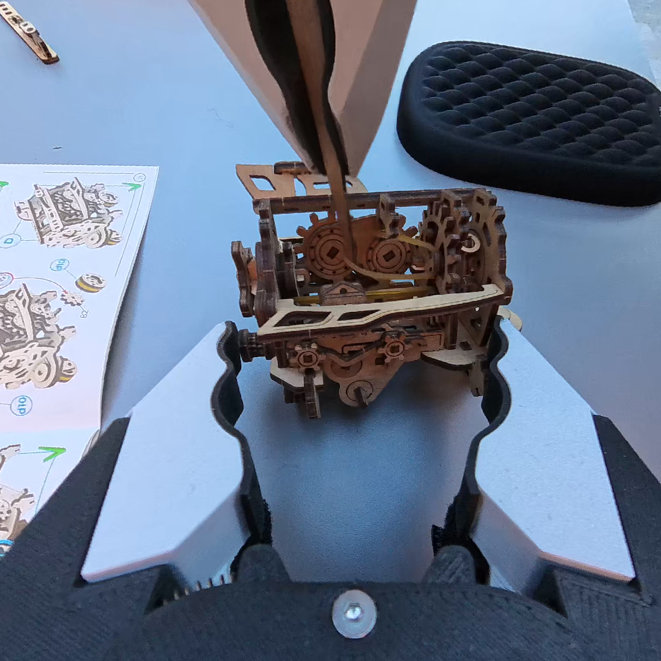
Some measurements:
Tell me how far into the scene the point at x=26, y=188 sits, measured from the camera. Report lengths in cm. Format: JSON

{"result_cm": 22.4}

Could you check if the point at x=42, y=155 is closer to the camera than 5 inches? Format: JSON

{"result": false}

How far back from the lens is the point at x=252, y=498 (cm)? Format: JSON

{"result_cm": 7.3}

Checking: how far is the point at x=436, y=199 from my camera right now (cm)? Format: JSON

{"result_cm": 13.2}

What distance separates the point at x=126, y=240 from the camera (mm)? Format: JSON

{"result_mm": 206}

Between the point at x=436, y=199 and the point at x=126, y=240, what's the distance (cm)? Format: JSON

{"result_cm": 15.8}

